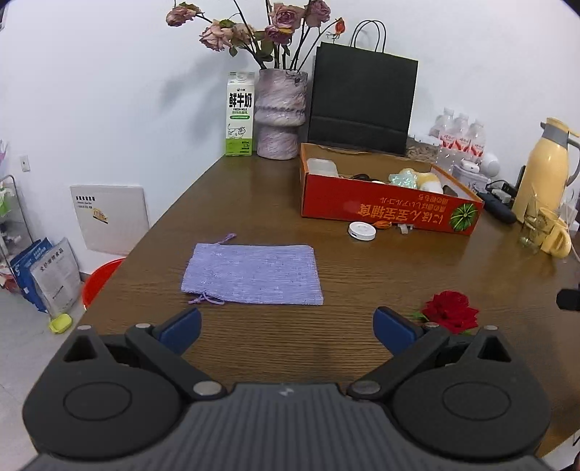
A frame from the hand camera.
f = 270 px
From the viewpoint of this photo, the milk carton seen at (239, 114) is 25 inches away.
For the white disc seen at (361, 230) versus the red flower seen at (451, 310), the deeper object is the white disc.
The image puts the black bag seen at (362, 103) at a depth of 23 inches.
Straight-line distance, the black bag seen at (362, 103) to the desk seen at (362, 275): 19 inches.
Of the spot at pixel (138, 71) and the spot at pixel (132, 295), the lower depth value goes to the spot at pixel (132, 295).
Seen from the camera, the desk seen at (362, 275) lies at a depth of 12 inches.
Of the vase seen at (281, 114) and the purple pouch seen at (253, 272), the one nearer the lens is the purple pouch.
